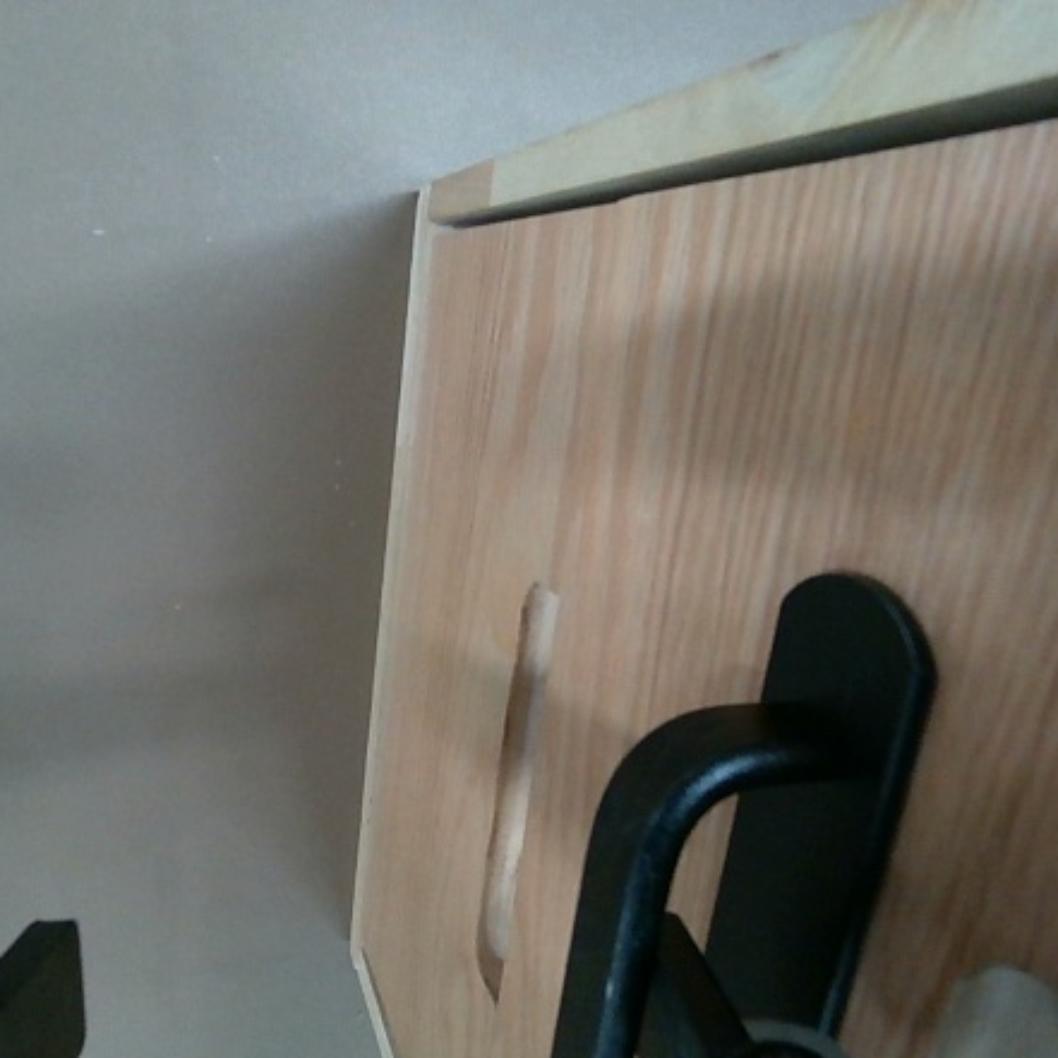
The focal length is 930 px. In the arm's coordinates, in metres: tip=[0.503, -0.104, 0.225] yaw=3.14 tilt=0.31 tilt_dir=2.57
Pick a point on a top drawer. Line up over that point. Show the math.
Top drawer: pixel (651, 409)
Going straight down, the gripper lands at: (233, 546)
Gap right in the image: about 0.071 m
Gap up in the image: about 0.076 m
Image right, in the arm's axes = (cos(yaw), sin(yaw)) = (cos(3.14), sin(3.14)) = (-1.000, 0.002)
Image up, in the arm's axes = (-sin(yaw), cos(yaw)) = (-0.002, -1.000)
Move = gap right * image right + gap up * image up = 0.071 * (-1.000, 0.002) + 0.076 * (-0.002, -1.000) = (-0.071, -0.076) m
Goal = tip + move = (0.503, -0.104) + (-0.071, -0.076) = (0.432, -0.180) m
Distance to move = sqrt((-0.071)^2 + (-0.076)^2) = 0.104 m
Lined up to begin with (within 0.02 m)? 0.104 >= 0.02, so no
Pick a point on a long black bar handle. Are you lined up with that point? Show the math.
Long black bar handle: pixel (610, 888)
Going straight down, the gripper lands at: (233, 546)
Gap right in the image: about 0.031 m
Gap up in the image: about 0.020 m, after correcting for the viewing angle (in raw pixels, the point is below the landing spot)
Image right, in the arm's axes = (cos(yaw), sin(yaw)) = (cos(3.14), sin(3.14)) = (-1.000, 0.002)
Image up, in the arm's axes = (-sin(yaw), cos(yaw)) = (-0.002, -1.000)
Move = gap right * image right + gap up * image up = 0.031 * (-1.000, 0.002) + 0.020 * (-0.002, -1.000) = (-0.031, -0.020) m
Goal = tip + move = (0.503, -0.104) + (-0.031, -0.020) = (0.472, -0.124) m
Distance to move = sqrt((-0.031)^2 + (-0.020)^2) = 0.037 m
Lined up (within 0.02 m)? 0.037 >= 0.02, so no
